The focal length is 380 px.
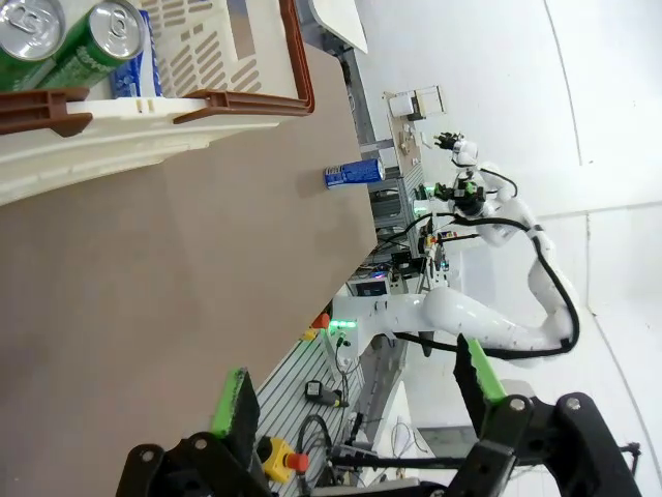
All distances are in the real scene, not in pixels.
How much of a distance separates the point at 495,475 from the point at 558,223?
489.5 cm

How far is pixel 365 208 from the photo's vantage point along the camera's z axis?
1116mm

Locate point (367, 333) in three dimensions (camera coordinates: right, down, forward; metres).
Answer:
(0.104, 0.228, 1.060)

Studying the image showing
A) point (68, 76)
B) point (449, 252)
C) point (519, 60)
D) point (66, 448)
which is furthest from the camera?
point (519, 60)

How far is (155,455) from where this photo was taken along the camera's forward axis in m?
0.085

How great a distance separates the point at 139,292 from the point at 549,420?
37.8cm

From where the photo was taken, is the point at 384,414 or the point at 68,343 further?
the point at 384,414

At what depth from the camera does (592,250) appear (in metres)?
3.980

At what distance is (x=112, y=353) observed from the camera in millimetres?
315

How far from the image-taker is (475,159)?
2612 millimetres

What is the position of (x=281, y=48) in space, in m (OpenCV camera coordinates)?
(-0.044, -0.181, 0.294)

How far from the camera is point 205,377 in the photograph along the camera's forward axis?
0.432m

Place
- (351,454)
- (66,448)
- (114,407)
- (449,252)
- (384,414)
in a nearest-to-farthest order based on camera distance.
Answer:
1. (66,448)
2. (114,407)
3. (351,454)
4. (384,414)
5. (449,252)

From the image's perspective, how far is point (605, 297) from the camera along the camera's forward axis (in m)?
4.066

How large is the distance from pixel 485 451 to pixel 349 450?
3.753 ft

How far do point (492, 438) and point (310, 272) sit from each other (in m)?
0.660

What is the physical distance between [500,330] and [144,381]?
0.831 meters

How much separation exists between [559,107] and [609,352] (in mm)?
2878

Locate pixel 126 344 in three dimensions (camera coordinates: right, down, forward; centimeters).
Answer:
(-20.7, 9.0, 33.3)

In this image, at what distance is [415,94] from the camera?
2.669 meters

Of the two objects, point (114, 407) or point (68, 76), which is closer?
point (68, 76)

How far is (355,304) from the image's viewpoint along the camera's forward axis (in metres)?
1.071

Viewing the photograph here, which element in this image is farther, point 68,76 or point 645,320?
point 645,320
